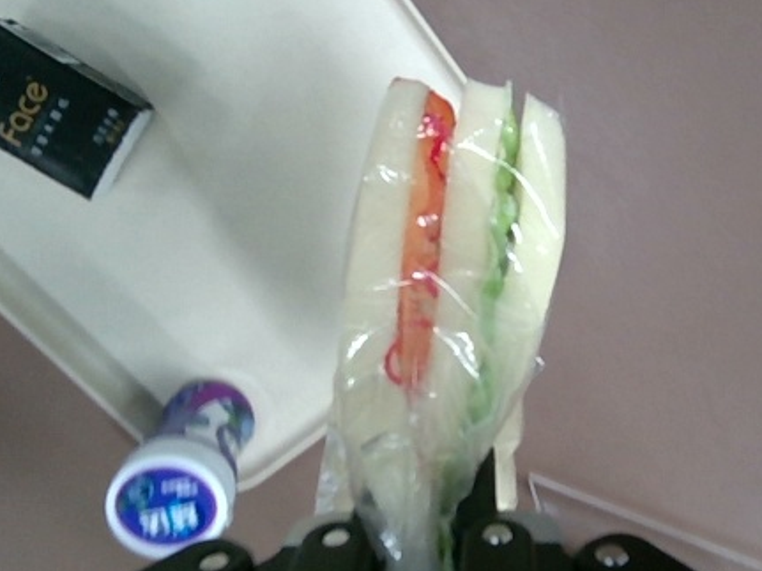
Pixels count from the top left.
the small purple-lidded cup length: 93 millimetres
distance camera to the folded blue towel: not in the image
